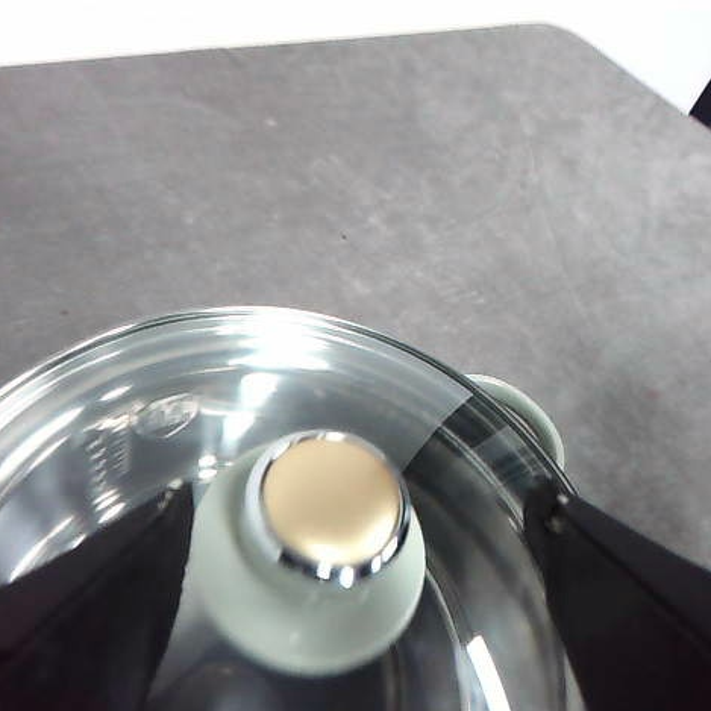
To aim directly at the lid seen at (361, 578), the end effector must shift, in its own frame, down.
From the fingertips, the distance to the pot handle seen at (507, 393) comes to 8.1 in.
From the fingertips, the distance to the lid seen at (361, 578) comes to 2.1 in.
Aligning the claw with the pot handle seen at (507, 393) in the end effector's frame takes 2.7 in to the right and 2.2 in down.
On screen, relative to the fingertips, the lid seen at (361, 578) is lower.
